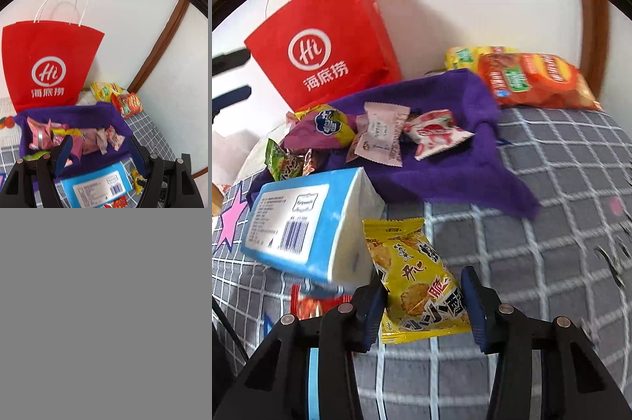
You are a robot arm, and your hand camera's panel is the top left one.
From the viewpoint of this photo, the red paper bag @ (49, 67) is eighteen centimetres away.
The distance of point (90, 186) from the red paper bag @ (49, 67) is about twenty-seven centimetres.
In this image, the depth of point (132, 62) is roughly fifty-three centimetres.
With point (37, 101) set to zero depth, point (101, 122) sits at eleven centimetres.
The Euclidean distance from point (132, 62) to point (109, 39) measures twenty-four centimetres.
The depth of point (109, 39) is thirty-four centimetres.
